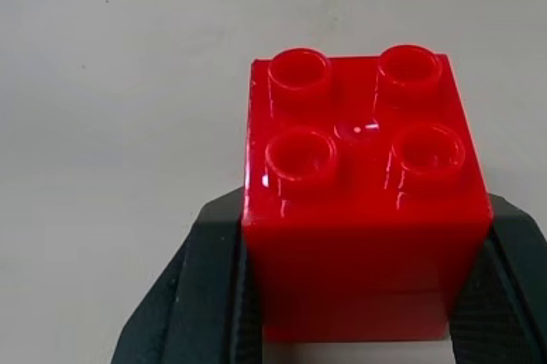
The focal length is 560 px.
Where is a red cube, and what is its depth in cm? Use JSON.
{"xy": [367, 208], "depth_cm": 7.0}
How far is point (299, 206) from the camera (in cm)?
7.1
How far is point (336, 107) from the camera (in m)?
0.08
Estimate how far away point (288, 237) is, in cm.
7.1
